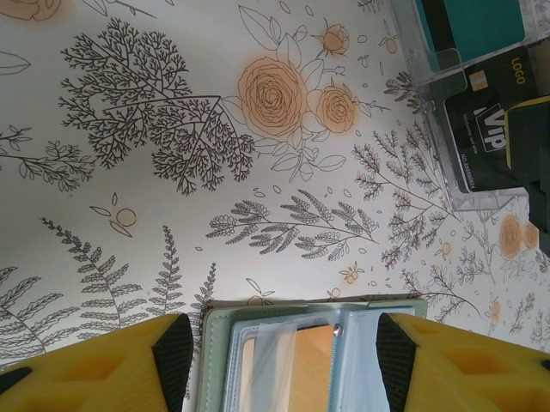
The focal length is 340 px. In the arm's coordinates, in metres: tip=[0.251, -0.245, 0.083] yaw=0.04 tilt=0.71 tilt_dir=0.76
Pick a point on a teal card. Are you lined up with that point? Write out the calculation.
Teal card: pixel (468, 26)
Where the gripper would land if it went straight down: (200, 282)
Error right in the picture ~ 0.155 m
Error up in the picture ~ 0.142 m
Picture right, in the arm's axes = (cos(yaw), sin(yaw)) = (cos(0.04), sin(0.04)) = (0.999, 0.040)
Picture up, in the arm's axes = (-sin(yaw), cos(yaw)) = (-0.040, 0.999)
Move = error right * picture right + error up * picture up = 0.155 * (0.999, 0.040) + 0.142 * (-0.040, 0.999) = (0.149, 0.148) m
Target = tip + move = (0.251, -0.245) + (0.149, 0.148) = (0.400, -0.097) m
Distance to move = sqrt(0.149**2 + 0.148**2) = 0.210 m
Lined up (within 0.02 m)? 0.210 >= 0.02, so no
